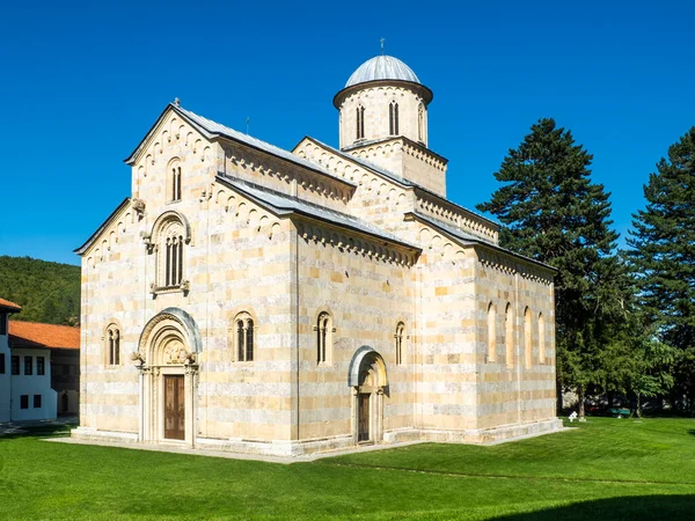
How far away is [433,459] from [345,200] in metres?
13.8

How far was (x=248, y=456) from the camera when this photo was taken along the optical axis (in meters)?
23.2

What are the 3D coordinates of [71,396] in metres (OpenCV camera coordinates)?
(-21.42, 10.55, 55.50)

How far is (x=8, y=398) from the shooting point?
47.1 metres

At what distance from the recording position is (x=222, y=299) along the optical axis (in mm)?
25797

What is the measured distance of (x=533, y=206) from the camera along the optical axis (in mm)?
46562

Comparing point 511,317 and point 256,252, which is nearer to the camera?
point 256,252

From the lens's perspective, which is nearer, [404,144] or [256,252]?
[256,252]

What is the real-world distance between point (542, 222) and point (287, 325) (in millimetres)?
27810

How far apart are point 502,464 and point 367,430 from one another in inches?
237

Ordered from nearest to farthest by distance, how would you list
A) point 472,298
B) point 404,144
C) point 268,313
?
point 268,313, point 472,298, point 404,144

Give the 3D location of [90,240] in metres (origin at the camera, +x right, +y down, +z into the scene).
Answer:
(-10.87, -0.86, 30.34)

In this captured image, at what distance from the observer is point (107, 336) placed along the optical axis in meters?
29.5

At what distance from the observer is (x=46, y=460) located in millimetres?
22906

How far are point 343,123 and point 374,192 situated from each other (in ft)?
24.4

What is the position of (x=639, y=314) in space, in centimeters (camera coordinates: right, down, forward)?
(1902, 350, 4656)

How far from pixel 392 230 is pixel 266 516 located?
62.4 feet

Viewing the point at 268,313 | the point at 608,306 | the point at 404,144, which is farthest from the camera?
the point at 608,306

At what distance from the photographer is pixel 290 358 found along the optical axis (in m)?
23.5

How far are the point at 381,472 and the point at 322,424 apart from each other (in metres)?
4.84

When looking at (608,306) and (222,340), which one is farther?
(608,306)

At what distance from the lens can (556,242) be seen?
45.1 m

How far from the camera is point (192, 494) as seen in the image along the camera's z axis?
16.8 metres
